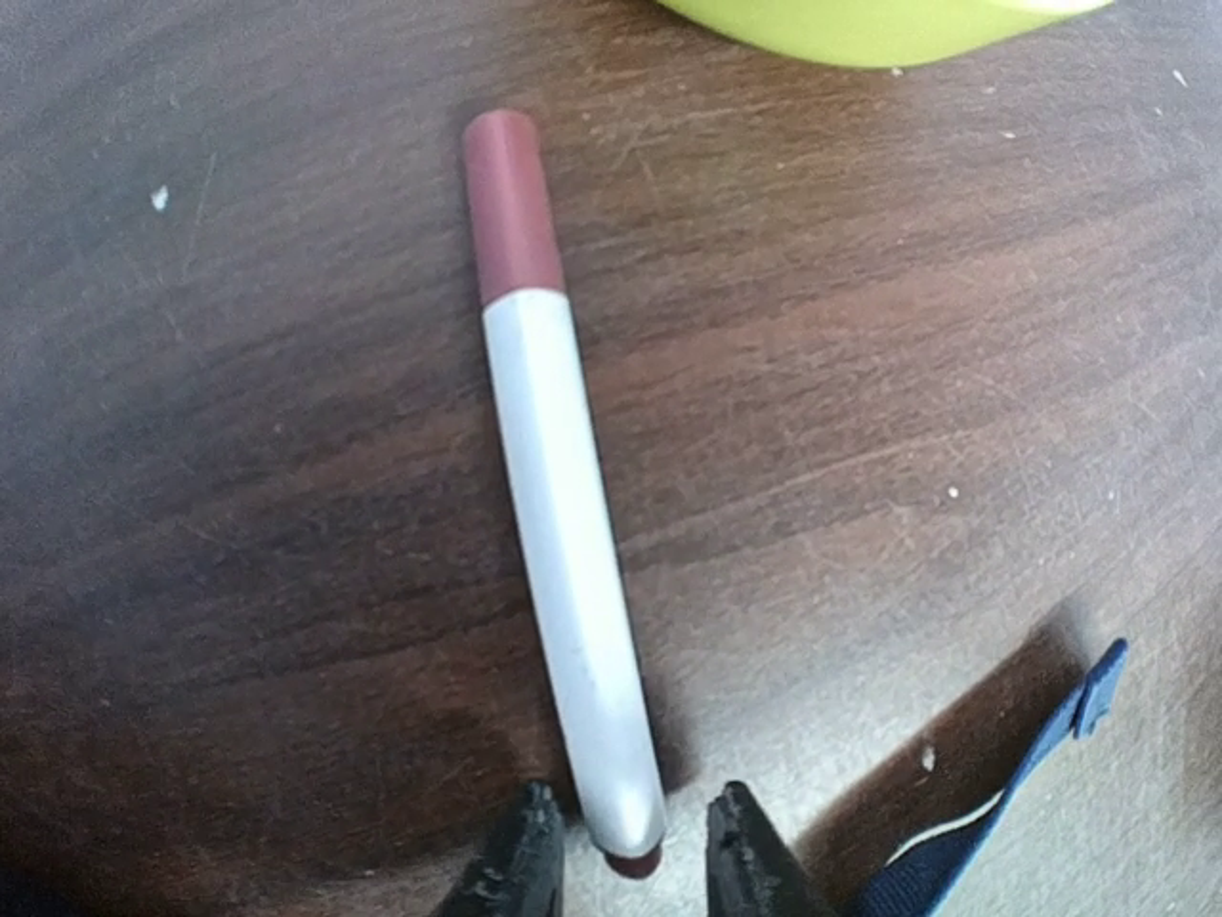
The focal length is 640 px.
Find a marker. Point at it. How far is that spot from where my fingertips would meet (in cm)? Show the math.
Where the fingertips would meet: pixel (633, 811), depth ≈ 9.3 cm
Marker: pixel (566, 535), depth ≈ 8.8 cm
Ahead = object depth − fingertip depth = 8.8 − 9.3 = -0.5 cm
Right of the fingertips ≈ -0.9 cm
Down from the fingertips ≈ -4.5 cm
Distance = √(ahead² + right² + down²) = √((-0.5)² + (-0.9)² + (-4.5)²) = 4.6 cm
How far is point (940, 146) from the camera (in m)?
0.11
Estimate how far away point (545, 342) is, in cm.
8.8
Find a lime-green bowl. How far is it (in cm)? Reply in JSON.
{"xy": [850, 33], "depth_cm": 7.6}
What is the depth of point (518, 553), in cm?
9.7
